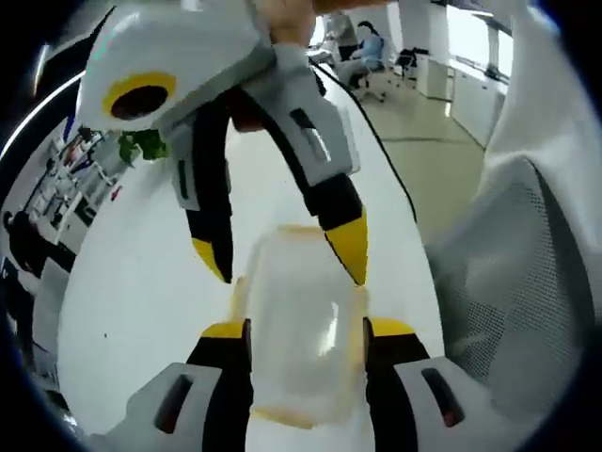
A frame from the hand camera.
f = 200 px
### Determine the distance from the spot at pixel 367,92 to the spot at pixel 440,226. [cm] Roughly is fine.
Close to 264 cm.

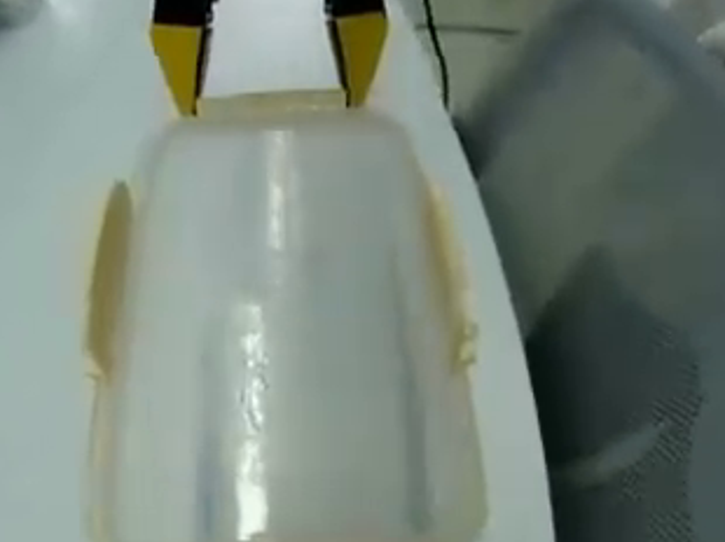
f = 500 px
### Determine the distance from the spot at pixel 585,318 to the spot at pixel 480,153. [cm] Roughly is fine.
Close to 16 cm.

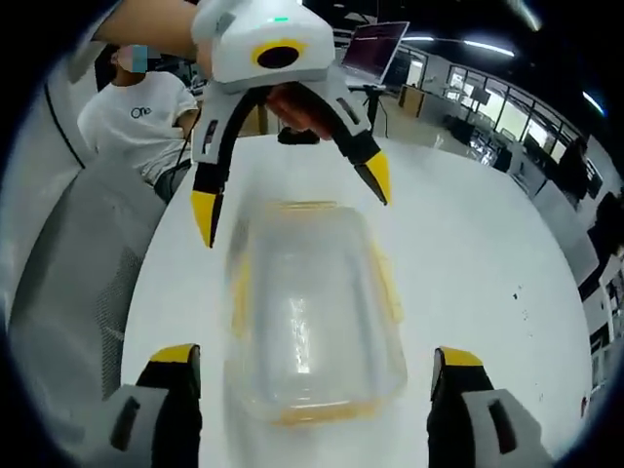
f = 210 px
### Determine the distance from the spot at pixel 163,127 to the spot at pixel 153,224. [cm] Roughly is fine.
Close to 61 cm.

